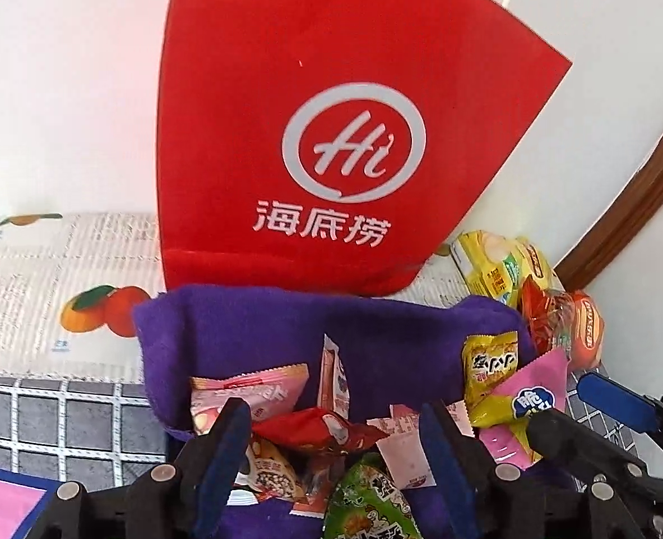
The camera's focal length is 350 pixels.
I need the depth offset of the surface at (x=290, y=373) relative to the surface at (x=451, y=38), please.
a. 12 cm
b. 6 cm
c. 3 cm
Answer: b. 6 cm
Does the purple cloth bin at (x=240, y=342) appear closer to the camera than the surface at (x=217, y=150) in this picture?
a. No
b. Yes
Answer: a. No
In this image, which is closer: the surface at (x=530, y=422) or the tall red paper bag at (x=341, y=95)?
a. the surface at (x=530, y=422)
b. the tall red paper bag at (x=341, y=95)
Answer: a. the surface at (x=530, y=422)
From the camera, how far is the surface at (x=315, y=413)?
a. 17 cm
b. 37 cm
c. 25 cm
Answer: a. 17 cm
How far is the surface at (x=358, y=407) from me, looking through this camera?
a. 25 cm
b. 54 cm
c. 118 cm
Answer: a. 25 cm
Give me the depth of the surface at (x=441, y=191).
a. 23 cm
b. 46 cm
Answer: a. 23 cm
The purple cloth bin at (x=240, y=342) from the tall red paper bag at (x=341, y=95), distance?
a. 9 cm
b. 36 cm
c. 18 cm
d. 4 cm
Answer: c. 18 cm
